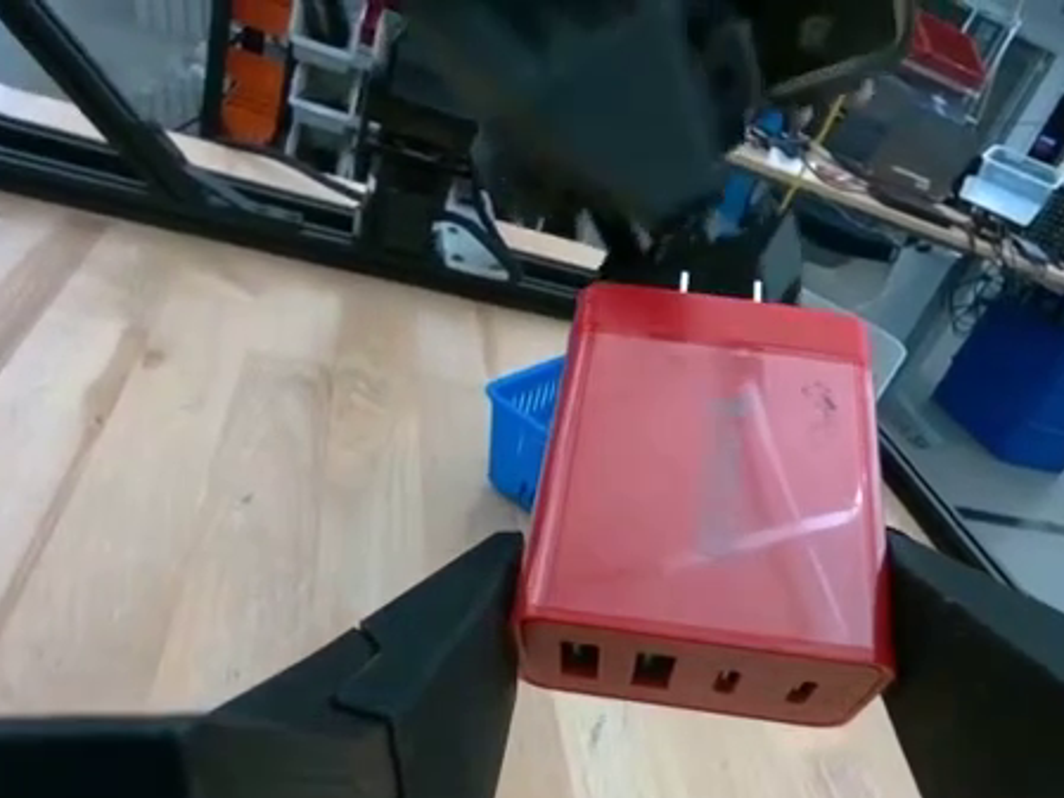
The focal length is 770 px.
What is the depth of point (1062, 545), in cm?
269.1
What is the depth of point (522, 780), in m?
0.268
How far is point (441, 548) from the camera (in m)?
0.348
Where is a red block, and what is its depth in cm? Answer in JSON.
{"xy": [702, 600], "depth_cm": 9.1}
